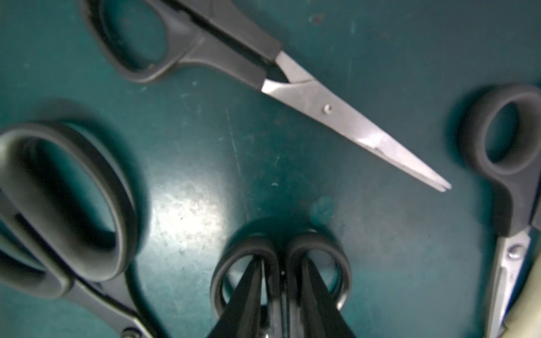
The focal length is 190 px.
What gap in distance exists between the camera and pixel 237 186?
0.086 meters

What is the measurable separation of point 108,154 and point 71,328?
0.324 feet

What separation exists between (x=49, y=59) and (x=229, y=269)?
10.7 centimetres

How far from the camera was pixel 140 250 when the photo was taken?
92mm

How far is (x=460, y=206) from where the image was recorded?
0.308 ft

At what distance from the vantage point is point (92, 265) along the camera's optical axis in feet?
0.279

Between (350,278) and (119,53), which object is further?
(350,278)

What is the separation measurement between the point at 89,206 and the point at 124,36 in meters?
0.069

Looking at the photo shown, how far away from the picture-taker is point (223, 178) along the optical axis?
84 millimetres

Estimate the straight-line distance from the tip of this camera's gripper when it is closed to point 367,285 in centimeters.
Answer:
5.4

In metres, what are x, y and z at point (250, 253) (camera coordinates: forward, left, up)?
(0.084, 0.009, -0.036)

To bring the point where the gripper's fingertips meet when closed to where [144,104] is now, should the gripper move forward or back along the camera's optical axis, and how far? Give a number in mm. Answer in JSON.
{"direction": "back", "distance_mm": 21}

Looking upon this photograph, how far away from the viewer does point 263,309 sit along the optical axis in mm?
95

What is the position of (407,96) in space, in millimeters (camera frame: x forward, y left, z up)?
(79, -57, 28)

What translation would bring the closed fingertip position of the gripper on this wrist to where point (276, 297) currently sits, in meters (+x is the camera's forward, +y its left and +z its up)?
(-0.008, -0.002, -0.005)

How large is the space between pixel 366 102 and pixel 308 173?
0.036 m

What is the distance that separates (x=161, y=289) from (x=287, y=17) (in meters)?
0.131

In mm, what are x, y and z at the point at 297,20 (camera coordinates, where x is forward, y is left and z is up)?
(70, -10, 51)

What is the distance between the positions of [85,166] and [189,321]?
91 mm

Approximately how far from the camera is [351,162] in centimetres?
8.5

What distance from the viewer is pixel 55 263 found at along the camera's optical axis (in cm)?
8.5

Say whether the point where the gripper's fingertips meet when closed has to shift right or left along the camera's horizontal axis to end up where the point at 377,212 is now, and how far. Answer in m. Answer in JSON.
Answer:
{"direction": "right", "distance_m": 0.051}

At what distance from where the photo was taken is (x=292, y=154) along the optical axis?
0.083m
